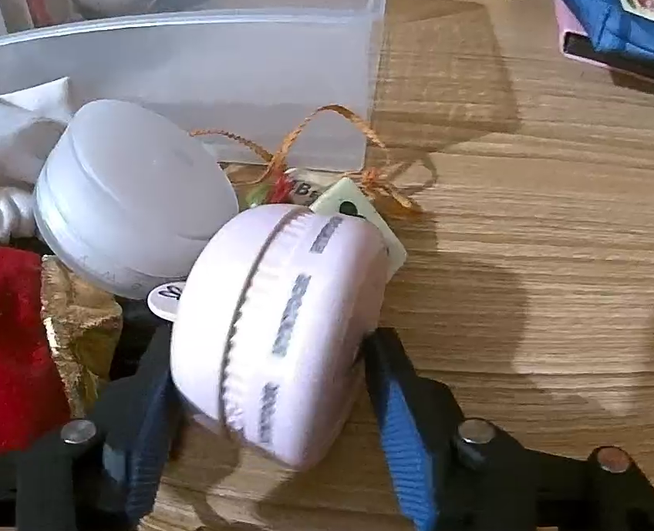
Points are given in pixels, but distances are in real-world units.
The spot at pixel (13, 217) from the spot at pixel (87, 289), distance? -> about 3.8 cm
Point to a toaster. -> The camera can't see the toaster from here.
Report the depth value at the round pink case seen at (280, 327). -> about 9.3 cm
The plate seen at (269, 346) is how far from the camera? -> I can't spot any plate.
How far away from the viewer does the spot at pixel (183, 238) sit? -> about 13.4 cm
